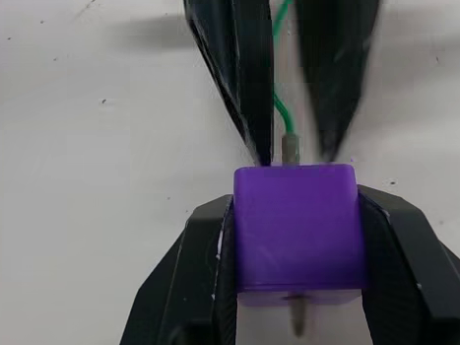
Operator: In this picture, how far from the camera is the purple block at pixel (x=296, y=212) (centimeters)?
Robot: 8.4 cm
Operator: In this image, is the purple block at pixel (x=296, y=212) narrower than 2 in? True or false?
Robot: true
